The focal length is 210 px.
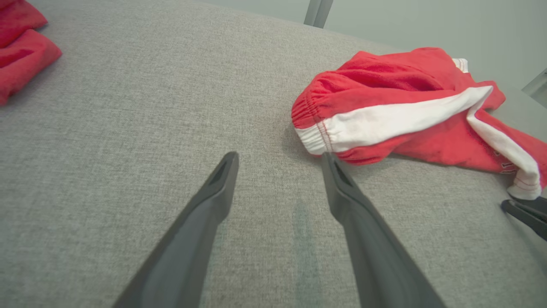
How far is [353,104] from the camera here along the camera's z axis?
5.10 inches

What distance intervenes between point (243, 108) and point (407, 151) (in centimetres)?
13.3

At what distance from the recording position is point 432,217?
14.4 cm

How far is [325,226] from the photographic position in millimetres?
124

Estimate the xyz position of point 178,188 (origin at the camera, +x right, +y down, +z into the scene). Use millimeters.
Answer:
(-54, 24, 118)

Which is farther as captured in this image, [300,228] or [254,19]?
[254,19]

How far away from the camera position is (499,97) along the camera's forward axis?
0.279 meters

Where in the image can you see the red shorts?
[385, 86]

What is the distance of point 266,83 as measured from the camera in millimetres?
192

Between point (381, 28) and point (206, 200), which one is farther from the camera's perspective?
point (381, 28)

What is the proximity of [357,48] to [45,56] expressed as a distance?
1.127ft

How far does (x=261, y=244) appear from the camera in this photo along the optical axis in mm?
112

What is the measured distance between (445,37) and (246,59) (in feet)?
2.712

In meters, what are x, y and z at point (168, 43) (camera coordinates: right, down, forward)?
(-0.104, -0.102, 0.203)

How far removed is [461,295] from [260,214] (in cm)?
13.4

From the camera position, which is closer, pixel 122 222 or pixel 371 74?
pixel 122 222

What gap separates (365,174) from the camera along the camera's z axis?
0.152 meters

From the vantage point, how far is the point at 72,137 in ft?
0.395
